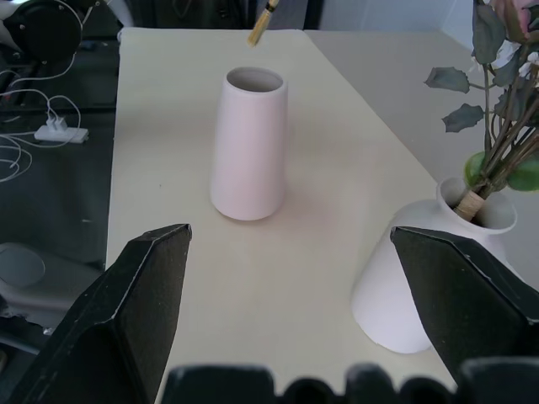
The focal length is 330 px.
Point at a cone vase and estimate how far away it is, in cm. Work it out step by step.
Position in the image: (248, 143)
Edges: (245, 221), (252, 68)
Size in pixels = sqrt((252 - 245)^2 + (221 - 68)^2) = 153 px
True size ≈ 14.4 cm
Distance from the camera = focal length * true size / size in pixels = 330 * 14.4 / 153 = 31.1 cm
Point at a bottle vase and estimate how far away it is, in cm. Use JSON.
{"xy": [388, 290], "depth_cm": 23.7}
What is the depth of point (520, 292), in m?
0.063
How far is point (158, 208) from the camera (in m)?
0.345
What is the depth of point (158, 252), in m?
0.076
